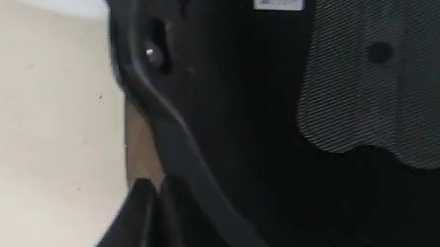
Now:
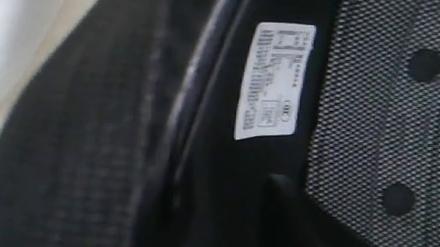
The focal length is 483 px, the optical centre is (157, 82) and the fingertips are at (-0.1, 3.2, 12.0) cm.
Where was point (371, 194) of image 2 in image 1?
[360, 48]
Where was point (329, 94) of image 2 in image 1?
out of view
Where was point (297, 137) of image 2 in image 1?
[305, 13]
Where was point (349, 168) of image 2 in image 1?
[342, 30]
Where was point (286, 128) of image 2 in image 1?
[295, 6]
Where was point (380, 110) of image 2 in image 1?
out of view
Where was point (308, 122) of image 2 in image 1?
[311, 2]
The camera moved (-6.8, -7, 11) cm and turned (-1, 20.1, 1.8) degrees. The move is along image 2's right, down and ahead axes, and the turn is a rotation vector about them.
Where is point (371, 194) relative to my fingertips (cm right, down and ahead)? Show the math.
Same point in image 1: (360, 48)
Lens distortion: small
Corrected for the turn = (360, 48) rotated by (1, -20.1, -1.8) degrees = (179, 39)
Parallax in x = 179 − 371 = -192 px
Pixels from centre = 179 − 157 = 22 px
Depth = (focal length × move right − pixels from centre × move ahead) / parallax = (483 × (-6.8) − 22 × 11) / (-192) = (-3284.4 − 242) / (-192) = -3526.4 / (-192) = 18.4 cm
Right of the camera = (x − centre x) × depth / focal length = (371 − 157) × 18.4 / 483 = 8.2 cm
Down from the camera = (y − centre y) × depth / focal length = (194 − 82) × 18.4 / 483 = 4.3 cm
From the fingertips = (right, down, depth) − fingertips = (8.2, 4.3, 18.4) − (-0.1, 3.2, 12.0) = (8.3, 1.1, 6.4) cm
Is that point where the fingertips would close? no
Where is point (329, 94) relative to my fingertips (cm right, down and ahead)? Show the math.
Same point in image 1: out of view, so can't triangulate
Depth by eye ≈ 17.5 cm
Right of the camera = (x − centre x) × depth / focal length = (329 − 157) × 17.5 / 483 = 6.2 cm
Down from the camera = (y − centre y) × depth / focal length = (94 − 82) × 17.5 / 483 = 0.4 cm
From the fingertips = (right, down, depth) − fingertips = (6.2, 0.4, 17.5) − (-0.1, 3.2, 12.0) = (6.3, -2.8, 5.5) cm
Is that point where the fingertips would close? no
